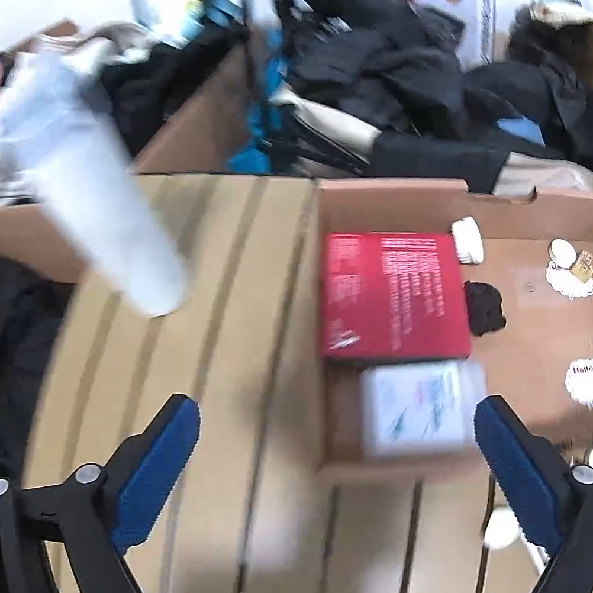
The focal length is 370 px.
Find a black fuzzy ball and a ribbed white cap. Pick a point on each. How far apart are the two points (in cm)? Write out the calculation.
Black fuzzy ball: at (483, 299), depth ≈ 26.6 cm
Ribbed white cap: at (468, 232), depth ≈ 29.4 cm
Offset across the image ≈ 5.7 cm
Depth offset = 29.4 − 26.6 = 2.8 cm
Distance = √(offset across the image² + depth offset²) = √(5.7² + 2.8²) = 6.4 cm
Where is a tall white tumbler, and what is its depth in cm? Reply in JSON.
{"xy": [102, 204], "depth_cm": 18.8}
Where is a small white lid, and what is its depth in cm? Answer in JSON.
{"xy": [561, 249], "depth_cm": 30.8}
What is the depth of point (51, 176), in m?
0.15
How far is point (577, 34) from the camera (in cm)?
40.1
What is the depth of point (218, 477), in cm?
23.8
